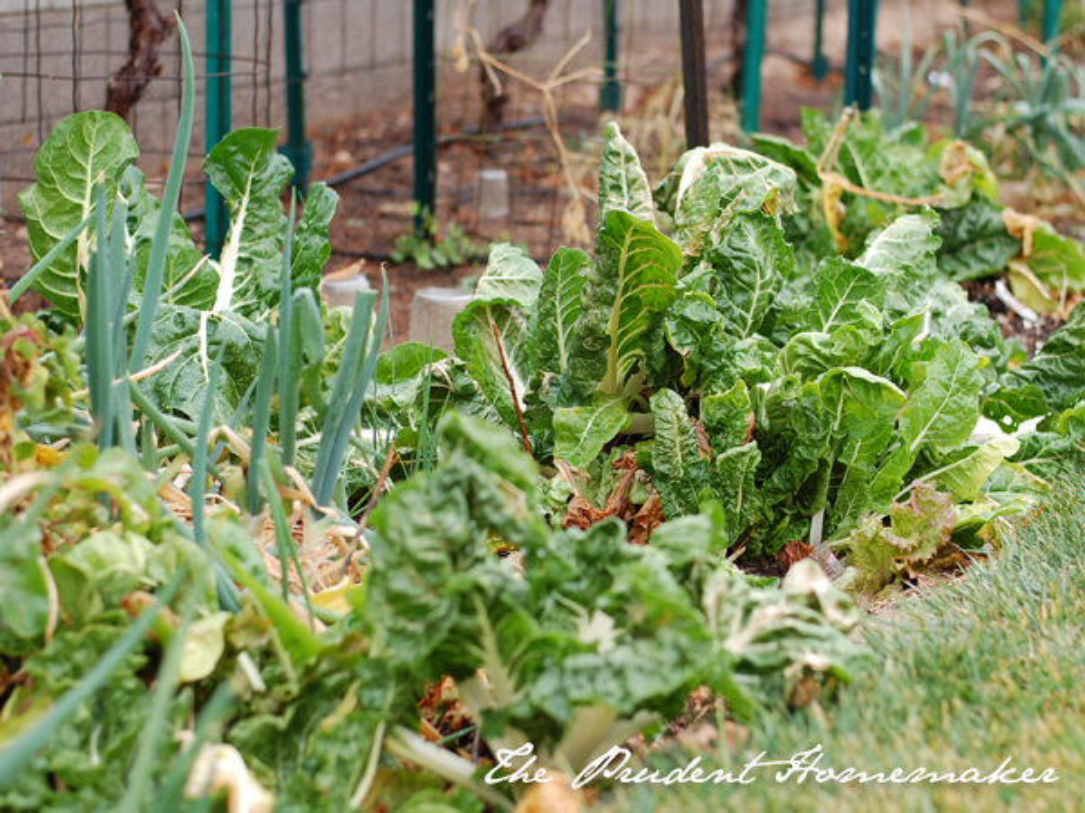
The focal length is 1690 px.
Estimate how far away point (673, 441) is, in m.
1.78
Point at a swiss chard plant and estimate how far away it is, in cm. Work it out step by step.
Pixel: (736, 353)
Opposite edges: (389, 353), (1046, 358)
Apparent size = √((1046 - 389)² + (358 - 353)²) = 657 px
Actual size ≈ 73.0 cm
Distance = focal length · actual size / apparent size = 1690 · 73.0 / 657 = 187.8 cm
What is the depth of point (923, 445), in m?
1.91
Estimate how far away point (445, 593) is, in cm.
131.5
